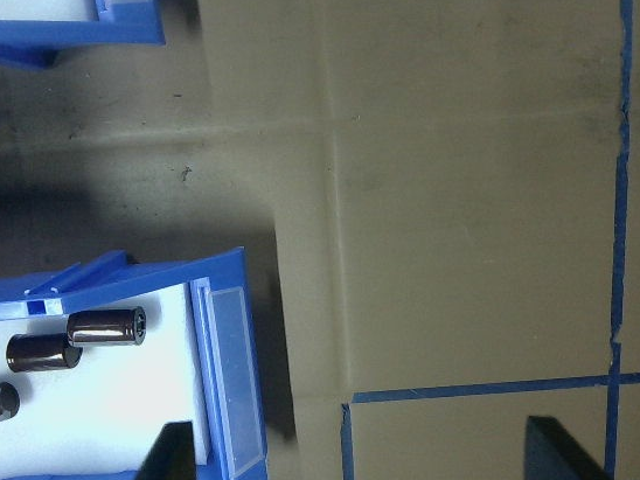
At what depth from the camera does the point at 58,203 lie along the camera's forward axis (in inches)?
17.42

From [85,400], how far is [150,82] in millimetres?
266

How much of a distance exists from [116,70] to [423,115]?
0.802ft

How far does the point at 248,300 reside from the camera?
405mm

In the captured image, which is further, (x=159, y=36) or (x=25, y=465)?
(x=25, y=465)

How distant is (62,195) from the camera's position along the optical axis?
0.441 meters

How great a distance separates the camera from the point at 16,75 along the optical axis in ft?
1.384

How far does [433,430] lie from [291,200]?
0.242m

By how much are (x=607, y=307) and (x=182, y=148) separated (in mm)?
381

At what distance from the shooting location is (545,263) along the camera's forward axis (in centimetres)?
45.4

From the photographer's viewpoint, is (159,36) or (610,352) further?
(610,352)

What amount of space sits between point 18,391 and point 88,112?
0.785ft

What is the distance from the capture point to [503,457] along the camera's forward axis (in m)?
0.491

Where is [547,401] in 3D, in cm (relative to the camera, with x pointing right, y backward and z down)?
(20.1, -48.0, 14.3)

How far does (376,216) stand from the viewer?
446 mm

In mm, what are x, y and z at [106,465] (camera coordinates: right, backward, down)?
(-184, -467, 195)

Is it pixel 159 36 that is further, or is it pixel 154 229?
pixel 154 229

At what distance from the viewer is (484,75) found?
42.4 cm

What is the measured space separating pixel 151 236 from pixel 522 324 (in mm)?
324

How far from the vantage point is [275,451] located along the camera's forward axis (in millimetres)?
489

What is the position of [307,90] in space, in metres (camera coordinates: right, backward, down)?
(-0.010, -0.426, -0.118)
